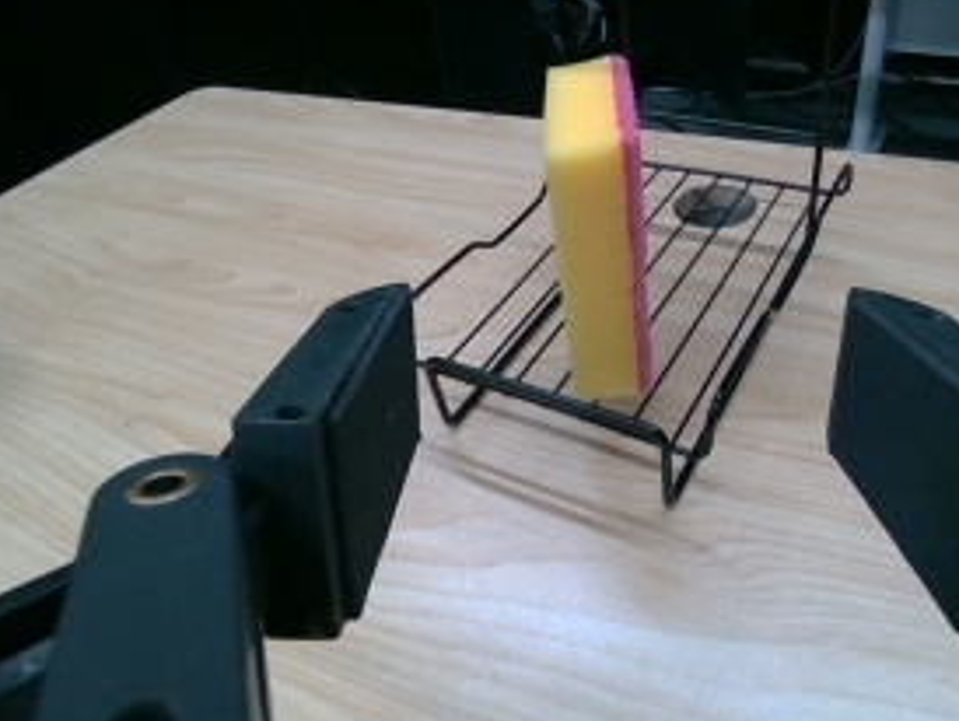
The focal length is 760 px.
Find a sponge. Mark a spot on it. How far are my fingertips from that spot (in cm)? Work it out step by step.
Where the fingertips would meet: at (621, 373), depth ≈ 11.2 cm
Sponge: at (593, 138), depth ≈ 23.2 cm
Forward = object depth - fingertip depth = 23.2 - 11.2 = 12.0 cm
Right of the fingertips ≈ 0.1 cm
Down from the fingertips ≈ -6.3 cm
Distance = √(forward² + right² + down²) = √(12.0² + 0.1² + (-6.3)²) = 13.6 cm
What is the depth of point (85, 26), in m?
1.137
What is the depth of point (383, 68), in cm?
165.3
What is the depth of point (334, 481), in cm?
7.2
